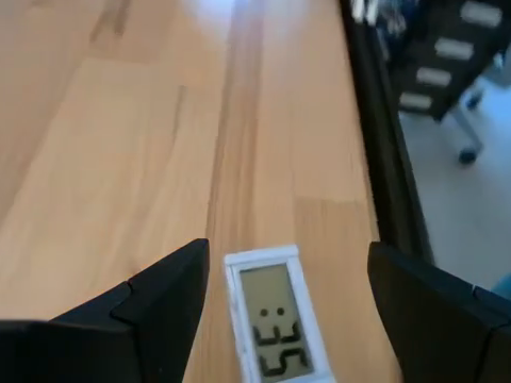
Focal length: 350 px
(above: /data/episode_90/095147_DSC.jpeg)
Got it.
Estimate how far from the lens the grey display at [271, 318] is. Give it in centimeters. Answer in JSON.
{"answer_cm": 14.4}
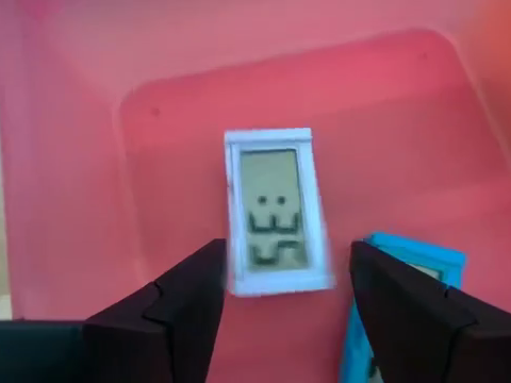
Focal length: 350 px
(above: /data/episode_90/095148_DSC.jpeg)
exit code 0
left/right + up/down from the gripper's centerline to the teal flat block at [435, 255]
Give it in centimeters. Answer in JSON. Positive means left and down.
{"left_cm": -5.5, "down_cm": 0.7}
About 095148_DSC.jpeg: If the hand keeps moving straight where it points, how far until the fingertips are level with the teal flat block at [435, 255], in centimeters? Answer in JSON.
{"answer_cm": 1.2}
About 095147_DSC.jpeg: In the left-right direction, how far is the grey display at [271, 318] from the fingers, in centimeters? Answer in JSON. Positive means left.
{"left_cm": 0.3}
